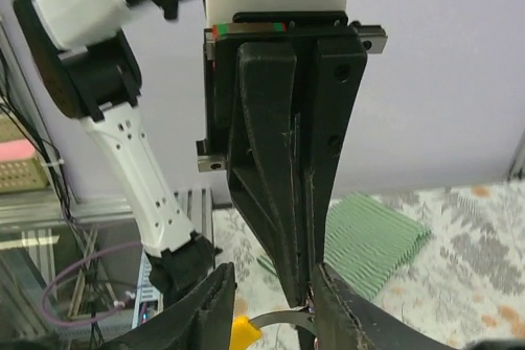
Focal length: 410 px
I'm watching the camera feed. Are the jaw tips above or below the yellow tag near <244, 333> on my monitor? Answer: above
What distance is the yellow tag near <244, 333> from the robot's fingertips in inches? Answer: 3.3 in
